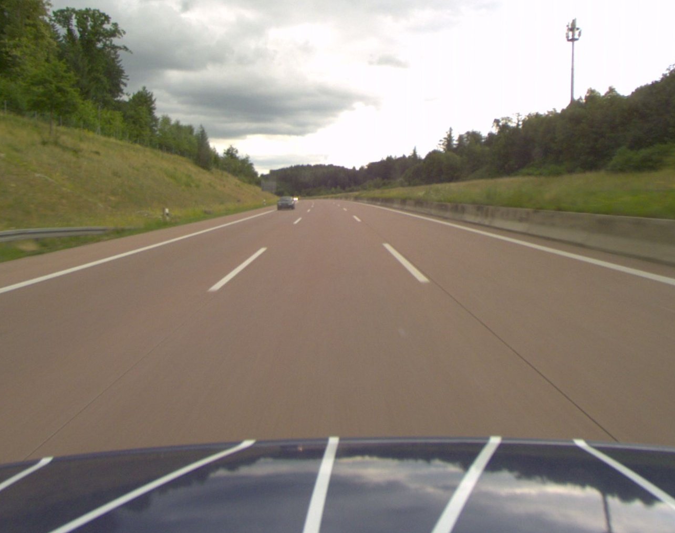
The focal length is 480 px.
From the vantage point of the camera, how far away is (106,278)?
10.4 meters

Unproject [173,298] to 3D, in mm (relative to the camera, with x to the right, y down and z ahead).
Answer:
(-2769, 476, 8162)

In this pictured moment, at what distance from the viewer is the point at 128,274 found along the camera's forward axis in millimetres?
10723

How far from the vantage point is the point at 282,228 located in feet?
74.6

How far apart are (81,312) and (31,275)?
4922mm

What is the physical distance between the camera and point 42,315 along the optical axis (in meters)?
7.19

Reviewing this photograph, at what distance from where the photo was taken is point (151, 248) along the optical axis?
52.8ft

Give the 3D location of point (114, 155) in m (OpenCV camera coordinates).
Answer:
(-25.08, -12.58, 52.24)

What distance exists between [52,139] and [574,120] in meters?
74.9

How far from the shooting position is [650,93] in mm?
63182

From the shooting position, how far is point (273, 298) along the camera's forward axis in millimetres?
7782

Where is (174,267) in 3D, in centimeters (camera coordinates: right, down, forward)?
(-395, -5, 1162)

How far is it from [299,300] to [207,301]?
4.78 ft

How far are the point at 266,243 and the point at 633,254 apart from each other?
10.7 metres

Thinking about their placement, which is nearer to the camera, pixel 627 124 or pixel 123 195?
pixel 123 195

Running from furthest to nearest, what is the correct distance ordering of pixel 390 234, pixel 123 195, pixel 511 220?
pixel 123 195
pixel 390 234
pixel 511 220

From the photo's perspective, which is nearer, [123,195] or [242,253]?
[242,253]

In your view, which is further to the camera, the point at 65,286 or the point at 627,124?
the point at 627,124

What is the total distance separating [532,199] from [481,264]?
8751 mm

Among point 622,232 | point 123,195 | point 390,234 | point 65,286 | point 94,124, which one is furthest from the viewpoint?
point 94,124

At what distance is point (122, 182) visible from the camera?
40.1 meters

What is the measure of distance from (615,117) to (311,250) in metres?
71.7

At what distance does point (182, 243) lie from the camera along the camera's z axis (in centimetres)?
1729
